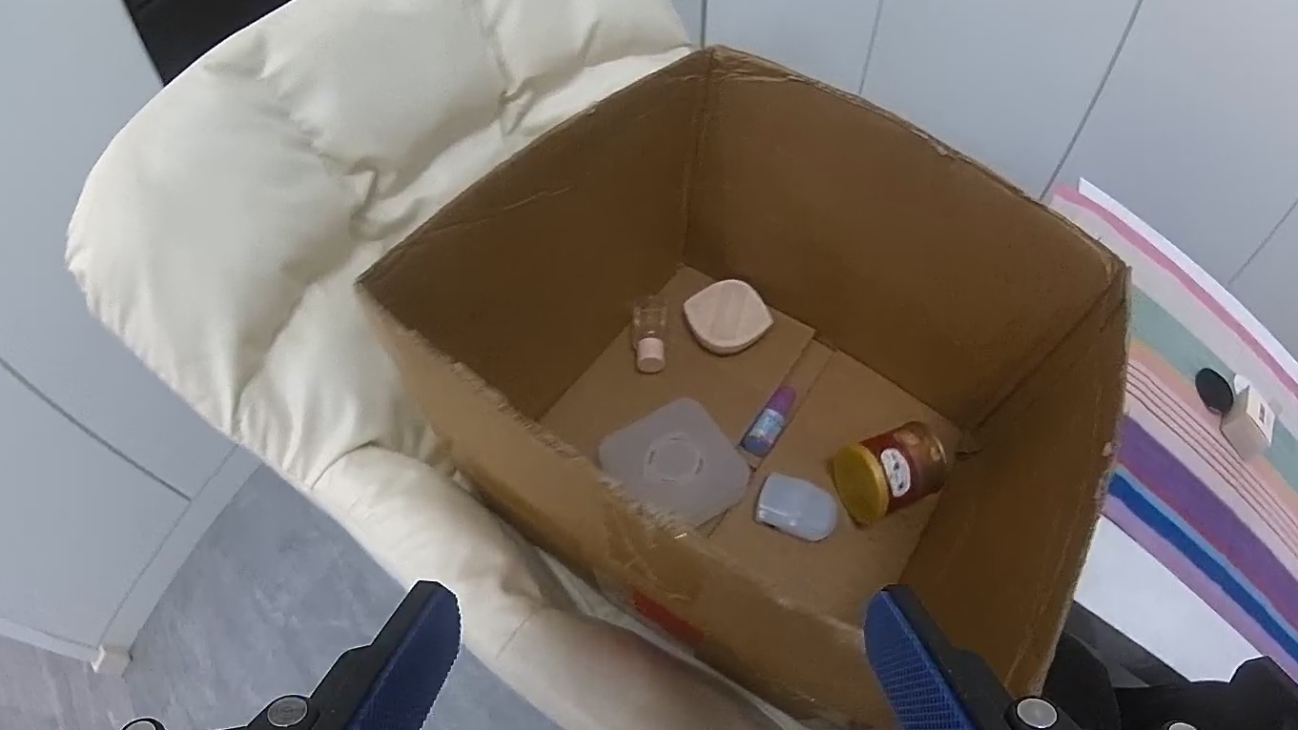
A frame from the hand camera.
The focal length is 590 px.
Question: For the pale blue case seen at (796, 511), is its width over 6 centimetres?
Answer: No.

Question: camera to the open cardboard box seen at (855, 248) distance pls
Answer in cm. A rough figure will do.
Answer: About 38 centimetres.

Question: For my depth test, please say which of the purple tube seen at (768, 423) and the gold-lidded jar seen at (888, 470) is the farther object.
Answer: The purple tube.

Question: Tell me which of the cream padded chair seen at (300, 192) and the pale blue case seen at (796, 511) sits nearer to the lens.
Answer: The cream padded chair.

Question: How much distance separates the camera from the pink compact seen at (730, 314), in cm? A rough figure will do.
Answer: About 45 centimetres.

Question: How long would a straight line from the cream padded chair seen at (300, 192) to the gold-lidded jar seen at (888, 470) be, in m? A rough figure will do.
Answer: About 0.41 metres.

